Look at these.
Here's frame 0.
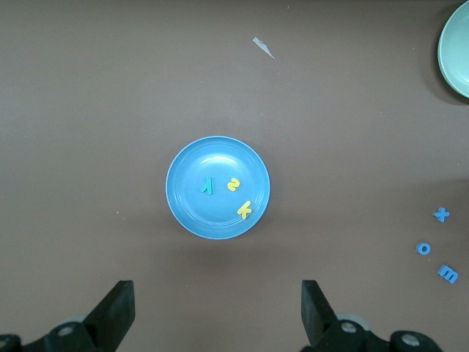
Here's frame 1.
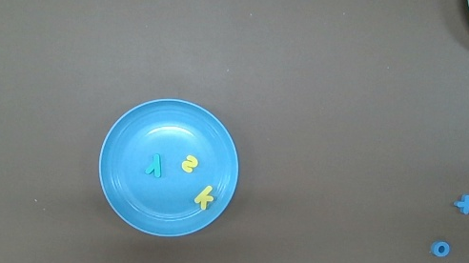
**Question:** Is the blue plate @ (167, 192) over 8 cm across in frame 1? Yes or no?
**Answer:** Yes.

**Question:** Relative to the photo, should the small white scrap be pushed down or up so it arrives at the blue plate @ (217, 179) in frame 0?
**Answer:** Down.

